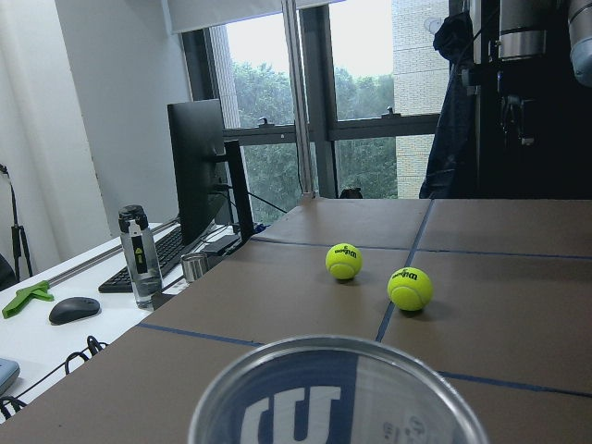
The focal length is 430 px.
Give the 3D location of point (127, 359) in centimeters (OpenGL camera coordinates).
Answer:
(-24.8, -19.7, -62.9)

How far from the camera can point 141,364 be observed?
61.3cm

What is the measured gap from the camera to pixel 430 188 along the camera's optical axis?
7.649ft

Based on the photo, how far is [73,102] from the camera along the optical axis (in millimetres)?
2076

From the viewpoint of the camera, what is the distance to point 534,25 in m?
0.68

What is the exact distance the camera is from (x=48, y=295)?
1.10 metres

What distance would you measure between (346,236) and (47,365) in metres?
0.67

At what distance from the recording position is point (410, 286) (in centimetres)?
64.7

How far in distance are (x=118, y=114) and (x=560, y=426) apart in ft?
7.75

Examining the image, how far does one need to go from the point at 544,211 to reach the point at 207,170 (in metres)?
0.86

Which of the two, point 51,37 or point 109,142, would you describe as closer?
point 51,37

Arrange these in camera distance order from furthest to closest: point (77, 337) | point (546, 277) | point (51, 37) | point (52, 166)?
point (52, 166) > point (51, 37) > point (77, 337) > point (546, 277)

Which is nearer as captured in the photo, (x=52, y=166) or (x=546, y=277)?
(x=546, y=277)

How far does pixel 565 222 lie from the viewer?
0.97 meters

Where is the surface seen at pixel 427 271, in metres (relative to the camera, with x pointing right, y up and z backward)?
(0.246, -0.088, -0.806)

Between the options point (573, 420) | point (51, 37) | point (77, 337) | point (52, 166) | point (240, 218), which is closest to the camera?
point (573, 420)

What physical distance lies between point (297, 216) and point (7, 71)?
1847 millimetres

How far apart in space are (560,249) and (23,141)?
2429mm

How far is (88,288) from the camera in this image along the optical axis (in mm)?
1147

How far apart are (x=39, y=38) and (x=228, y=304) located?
1.96 meters

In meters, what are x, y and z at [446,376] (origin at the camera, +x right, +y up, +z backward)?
(0.182, -0.185, -0.522)

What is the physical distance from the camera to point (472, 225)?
1.02 m

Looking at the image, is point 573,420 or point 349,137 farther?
point 349,137
